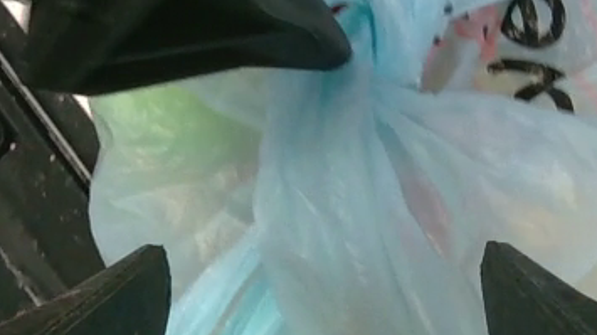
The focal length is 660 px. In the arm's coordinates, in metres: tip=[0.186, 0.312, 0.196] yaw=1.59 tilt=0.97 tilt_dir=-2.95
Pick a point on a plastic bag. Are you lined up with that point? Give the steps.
Plastic bag: at (325, 209)
Going straight down, the gripper lands at: (348, 254)
Gap right in the picture ≈ -0.007 m
Gap up in the picture ≈ 0.012 m
Picture right, in the arm's axes = (cos(yaw), sin(yaw)) = (cos(1.59), sin(1.59)) = (-0.019, 1.000)
Picture up, in the arm's axes = (-sin(yaw), cos(yaw)) = (-1.000, -0.019)
Move = gap right × picture right + gap up × picture up = -0.007 × (-0.019, 1.000) + 0.012 × (-1.000, -0.019) = (-0.012, -0.007) m
Goal = tip + move = (0.186, 0.312) + (-0.012, -0.007) = (0.174, 0.305) m
Distance to move = √((-0.012)² + (-0.007)²) = 0.014 m
Lined up (within 0.02 m)? 0.014 < 0.02, so yes
